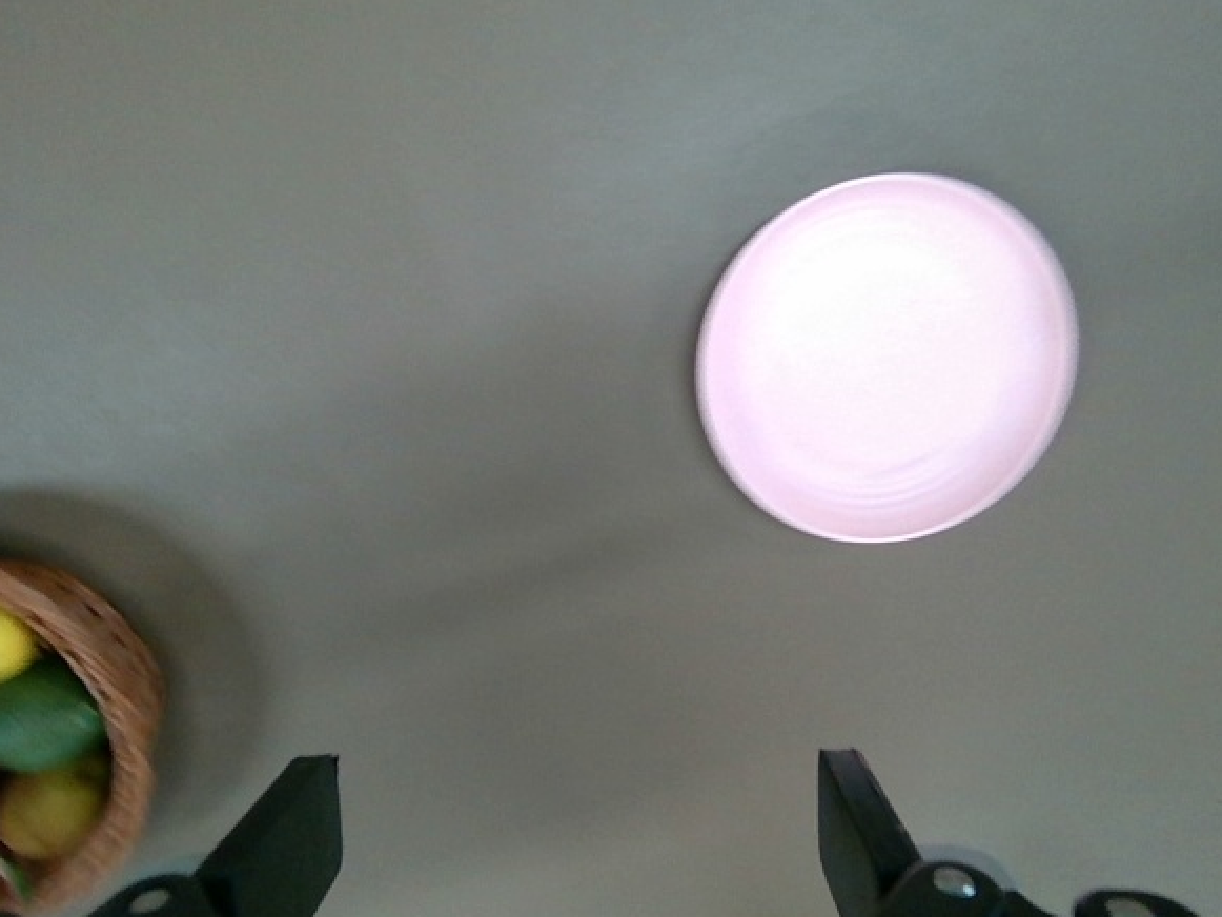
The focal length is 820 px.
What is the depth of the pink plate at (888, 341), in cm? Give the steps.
Real span ≈ 20.1 cm
Edge pixels: (699, 358), (1075, 358)
Span in the image = 1075 − 699 = 376 px
Depth = focal length × real span ÷ span in the image = 820 × 20.1 ÷ 376 = 43.8 cm
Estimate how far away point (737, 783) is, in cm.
52.8
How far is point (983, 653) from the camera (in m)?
0.502
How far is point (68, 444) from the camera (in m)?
0.471
